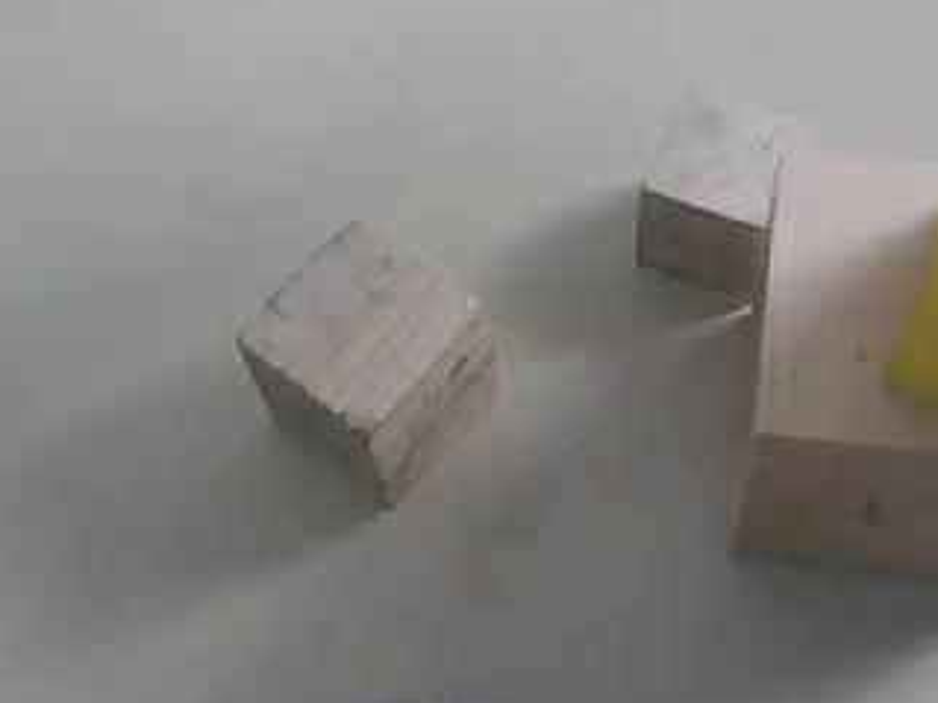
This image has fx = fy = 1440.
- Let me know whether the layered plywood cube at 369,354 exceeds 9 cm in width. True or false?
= False.
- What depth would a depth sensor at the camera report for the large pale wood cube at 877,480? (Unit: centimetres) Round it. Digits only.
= 34
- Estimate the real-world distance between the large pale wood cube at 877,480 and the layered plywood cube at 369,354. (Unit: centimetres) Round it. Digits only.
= 13
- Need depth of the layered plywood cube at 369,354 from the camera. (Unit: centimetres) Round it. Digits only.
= 38
